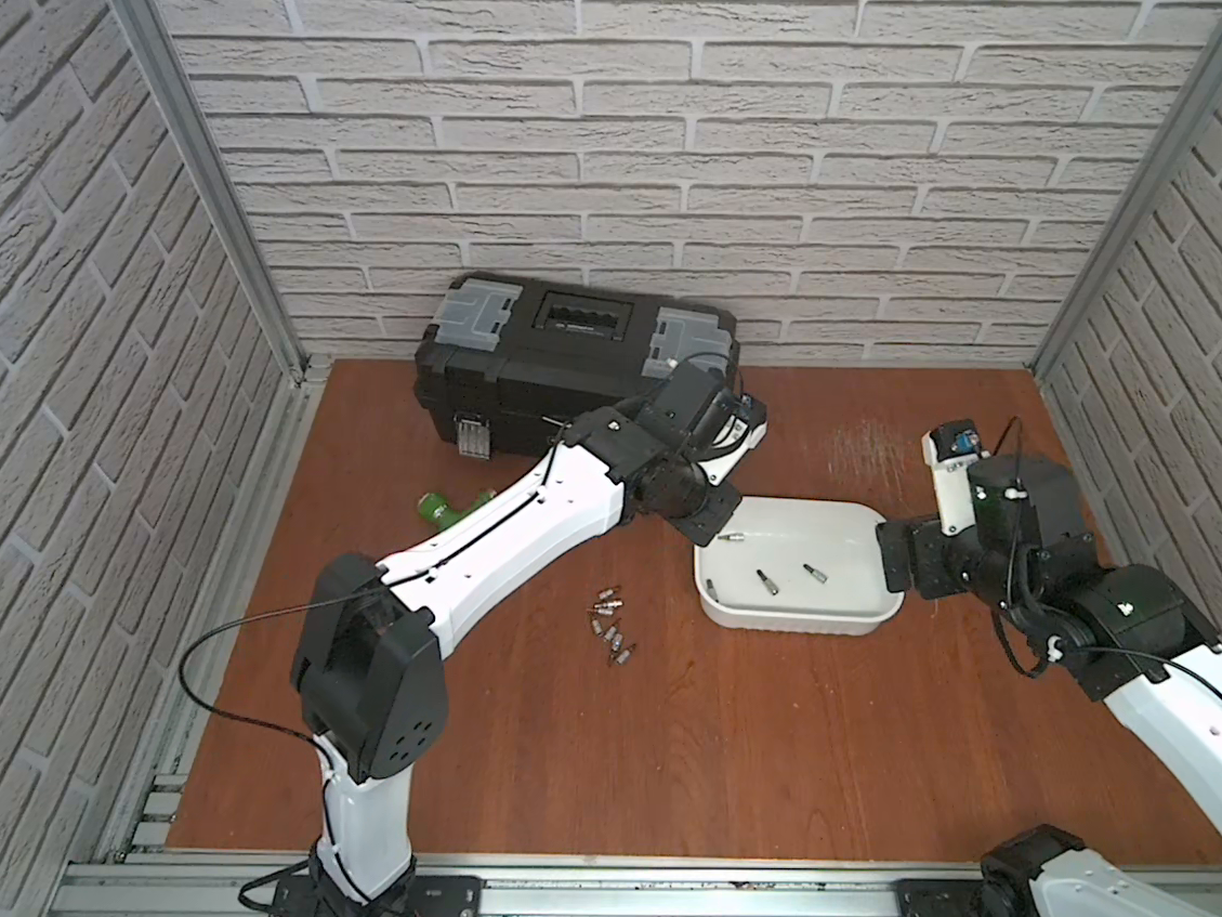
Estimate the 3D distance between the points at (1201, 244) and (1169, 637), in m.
0.662
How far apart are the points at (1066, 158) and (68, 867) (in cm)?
138.2
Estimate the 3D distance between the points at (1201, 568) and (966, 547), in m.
0.492
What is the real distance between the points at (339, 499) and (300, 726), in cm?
31.0
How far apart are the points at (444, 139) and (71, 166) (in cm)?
39.2
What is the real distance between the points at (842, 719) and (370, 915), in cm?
51.9
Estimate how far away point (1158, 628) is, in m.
0.484
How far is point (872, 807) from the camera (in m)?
0.829
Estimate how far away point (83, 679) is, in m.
0.792
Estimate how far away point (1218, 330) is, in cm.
89.4
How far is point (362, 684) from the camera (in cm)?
47.6
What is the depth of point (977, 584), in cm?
60.2
